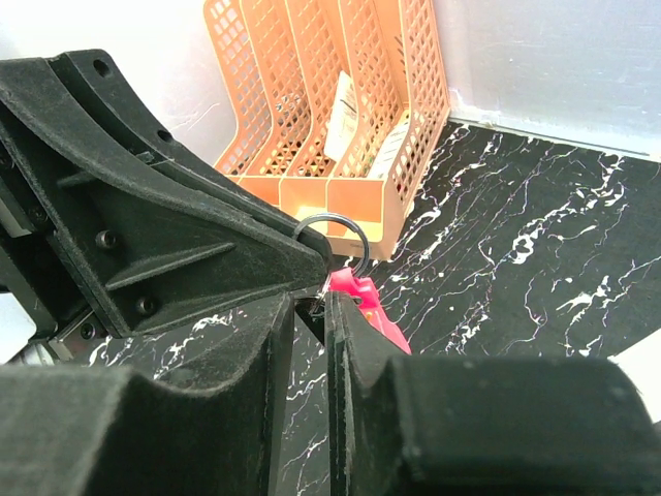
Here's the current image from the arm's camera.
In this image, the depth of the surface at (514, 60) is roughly 0.54 meters.
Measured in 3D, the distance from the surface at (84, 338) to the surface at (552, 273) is 0.44 meters.
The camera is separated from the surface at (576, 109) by 0.53 meters.
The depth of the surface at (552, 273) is 0.44 meters.
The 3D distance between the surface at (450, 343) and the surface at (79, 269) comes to 0.38 meters.
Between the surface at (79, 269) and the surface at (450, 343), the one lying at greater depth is the surface at (450, 343).
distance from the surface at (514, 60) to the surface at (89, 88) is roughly 0.56 meters
